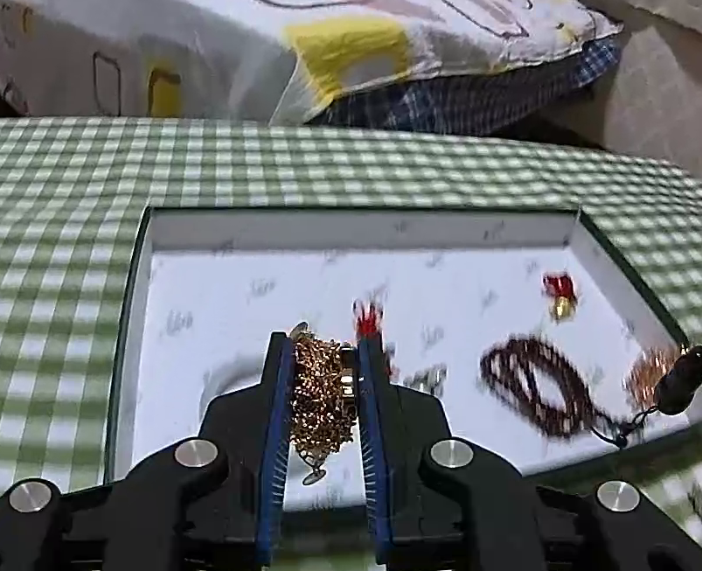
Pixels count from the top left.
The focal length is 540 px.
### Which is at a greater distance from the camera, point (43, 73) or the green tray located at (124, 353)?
point (43, 73)

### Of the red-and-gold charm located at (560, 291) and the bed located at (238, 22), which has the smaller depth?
the red-and-gold charm

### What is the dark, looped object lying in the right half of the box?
It is a coiled string of dark brown beads.

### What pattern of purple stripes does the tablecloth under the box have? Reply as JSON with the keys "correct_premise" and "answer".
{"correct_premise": false, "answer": "The tablecloth isn't purple striped; it has a green and white checked pattern."}

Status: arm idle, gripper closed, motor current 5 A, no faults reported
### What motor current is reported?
5 A

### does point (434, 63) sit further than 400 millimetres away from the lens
yes

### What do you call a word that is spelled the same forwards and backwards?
It is called a palindrome, such as "level".

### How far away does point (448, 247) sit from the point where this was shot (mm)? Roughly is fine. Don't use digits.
three hundred ninety-eight millimetres

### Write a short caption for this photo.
Gripper holding a gold chain bundle over a jewelry box

